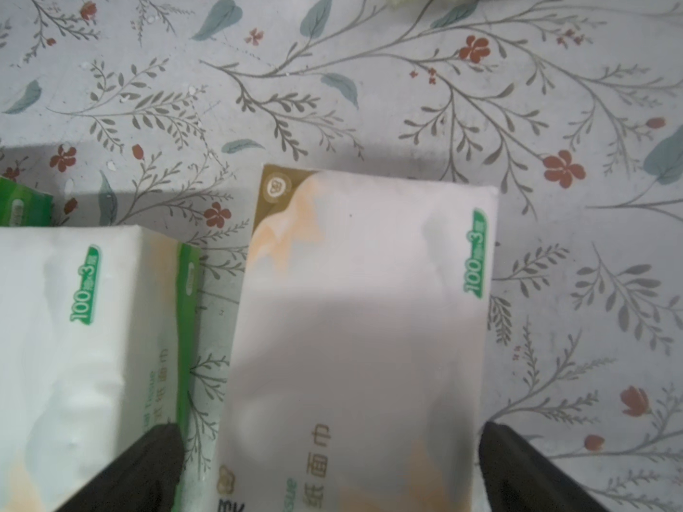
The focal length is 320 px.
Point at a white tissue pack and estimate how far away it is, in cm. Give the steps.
Position in the image: (345, 460)
Endpoints: (231, 360), (481, 384)
Span in the image = √((481 − 231)² + (384 − 360)²) = 251 px
Physical span ≈ 7.8 cm
Distance = focal length × physical span / span in the image = 320 × 7.8 / 251 = 9.9 cm
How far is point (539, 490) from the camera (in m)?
0.071
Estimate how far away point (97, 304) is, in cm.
12.0
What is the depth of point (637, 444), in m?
0.142
